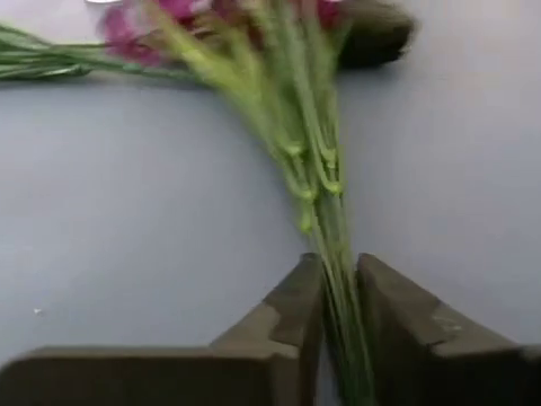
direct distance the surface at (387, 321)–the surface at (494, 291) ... 43 mm
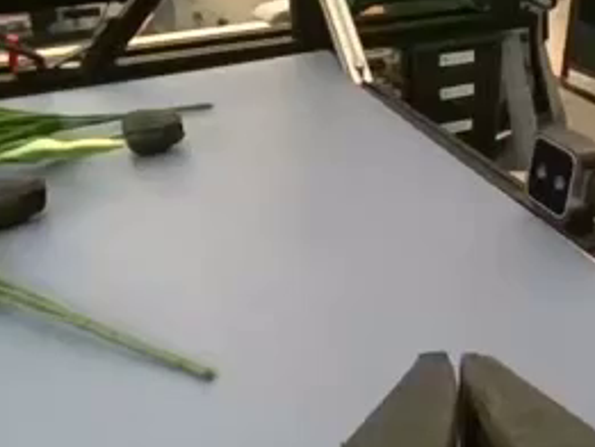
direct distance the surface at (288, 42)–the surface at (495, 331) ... 521 mm
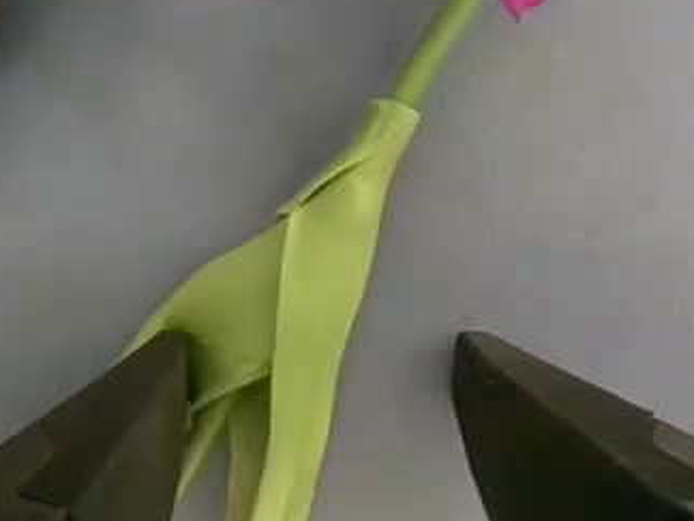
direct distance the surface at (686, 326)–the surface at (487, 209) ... 34 mm
